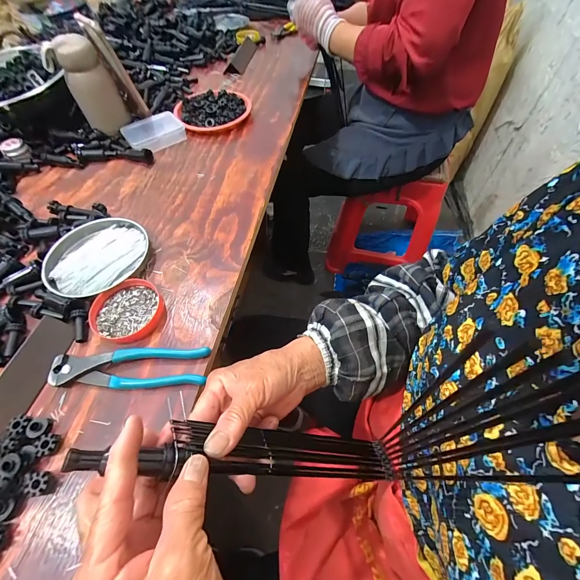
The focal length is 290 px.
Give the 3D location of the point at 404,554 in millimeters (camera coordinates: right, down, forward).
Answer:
(112, 259, 280)

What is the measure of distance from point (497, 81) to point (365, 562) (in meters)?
1.777

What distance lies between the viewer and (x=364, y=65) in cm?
56.2

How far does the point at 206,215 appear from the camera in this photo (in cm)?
44.5

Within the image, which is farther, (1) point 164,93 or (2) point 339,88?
(2) point 339,88

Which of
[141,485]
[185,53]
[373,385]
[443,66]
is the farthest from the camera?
[185,53]

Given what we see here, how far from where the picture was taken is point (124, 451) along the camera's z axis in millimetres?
174

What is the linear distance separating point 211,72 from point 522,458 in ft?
3.026

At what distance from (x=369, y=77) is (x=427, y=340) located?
23.48 inches

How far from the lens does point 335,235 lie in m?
1.401

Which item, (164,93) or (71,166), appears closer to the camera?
(71,166)

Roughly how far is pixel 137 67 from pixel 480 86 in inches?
30.69

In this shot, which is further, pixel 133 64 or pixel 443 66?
pixel 133 64

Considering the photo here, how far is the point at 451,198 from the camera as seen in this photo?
152.5 cm

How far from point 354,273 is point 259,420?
108.9 cm

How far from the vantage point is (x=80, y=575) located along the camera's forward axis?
14.5 centimetres

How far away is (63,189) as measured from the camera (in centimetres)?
49.5

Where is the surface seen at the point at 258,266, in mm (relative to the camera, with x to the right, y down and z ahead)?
(-144, -108, 1303)

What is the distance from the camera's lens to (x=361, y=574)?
0.356 meters

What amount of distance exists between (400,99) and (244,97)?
0.363 metres

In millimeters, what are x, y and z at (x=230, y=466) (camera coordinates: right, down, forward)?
(-47, 137, 222)

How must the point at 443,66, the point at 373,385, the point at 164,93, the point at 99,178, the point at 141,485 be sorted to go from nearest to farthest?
1. the point at 141,485
2. the point at 373,385
3. the point at 99,178
4. the point at 443,66
5. the point at 164,93

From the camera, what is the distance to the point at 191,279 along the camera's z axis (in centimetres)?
38.2
